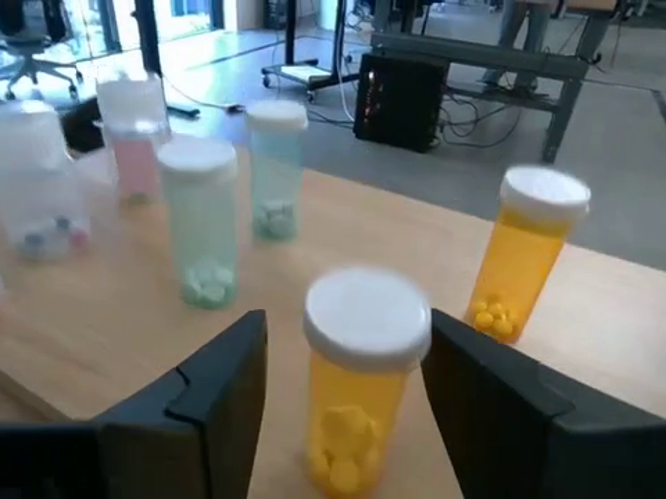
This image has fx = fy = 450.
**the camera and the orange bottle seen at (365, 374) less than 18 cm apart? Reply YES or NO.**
YES

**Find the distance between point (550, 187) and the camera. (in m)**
around 0.151 m

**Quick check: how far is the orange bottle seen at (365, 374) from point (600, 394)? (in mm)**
around 38 mm

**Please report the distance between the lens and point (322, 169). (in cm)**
around 243.7 cm

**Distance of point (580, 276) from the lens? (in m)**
around 0.223 m

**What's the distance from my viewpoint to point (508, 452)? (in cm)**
around 6.9 cm

